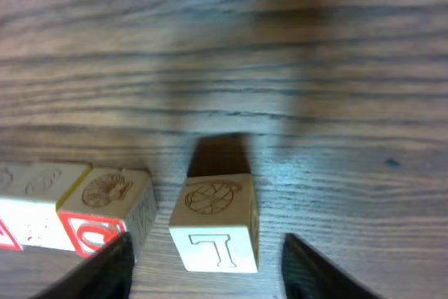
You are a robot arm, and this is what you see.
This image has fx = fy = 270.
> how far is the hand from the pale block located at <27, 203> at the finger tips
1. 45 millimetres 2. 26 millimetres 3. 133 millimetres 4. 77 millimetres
4
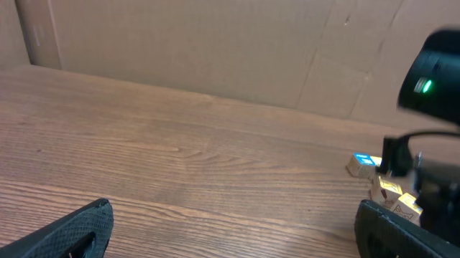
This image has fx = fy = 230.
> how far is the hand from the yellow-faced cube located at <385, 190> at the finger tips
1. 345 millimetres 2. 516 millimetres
1
